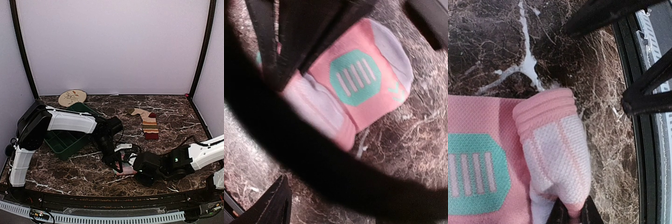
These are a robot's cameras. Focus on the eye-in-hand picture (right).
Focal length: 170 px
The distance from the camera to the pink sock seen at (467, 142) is 8 centimeters.
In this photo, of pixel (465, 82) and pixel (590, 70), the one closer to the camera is pixel (465, 82).
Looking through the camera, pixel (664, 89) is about 23 centimeters away.
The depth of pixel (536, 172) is 8 centimeters.
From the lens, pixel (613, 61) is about 17 centimeters away.
